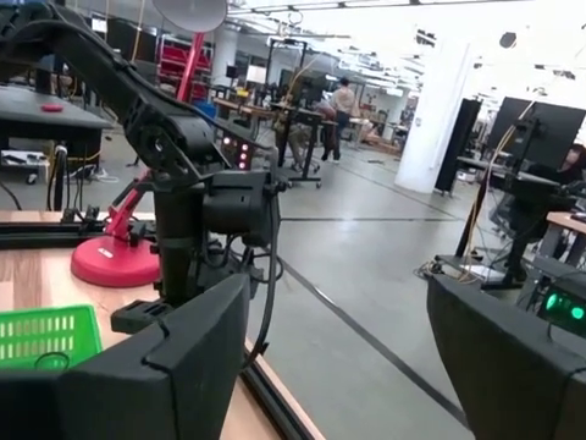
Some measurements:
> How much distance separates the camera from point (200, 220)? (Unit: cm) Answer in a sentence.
The depth at point (200, 220) is 41cm.
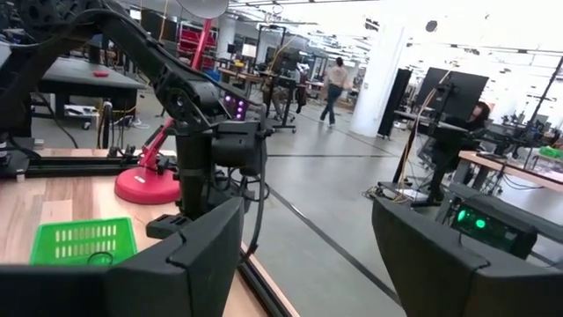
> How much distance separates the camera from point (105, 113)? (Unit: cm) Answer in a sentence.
The depth at point (105, 113) is 140cm.
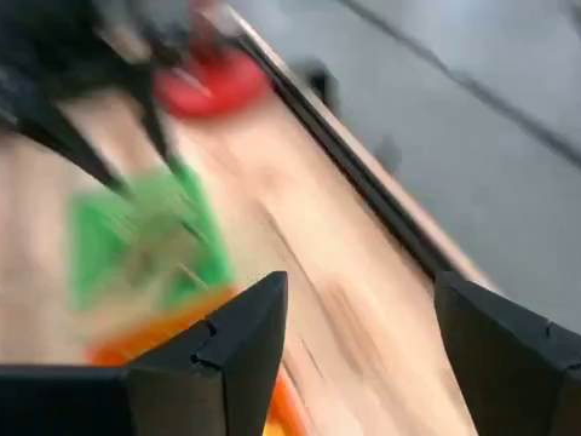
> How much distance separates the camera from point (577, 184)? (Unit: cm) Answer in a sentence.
The depth at point (577, 184) is 154cm.
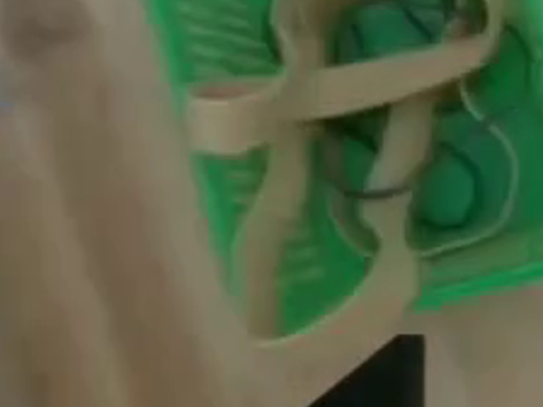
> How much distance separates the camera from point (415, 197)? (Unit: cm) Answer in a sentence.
The depth at point (415, 197) is 27cm.
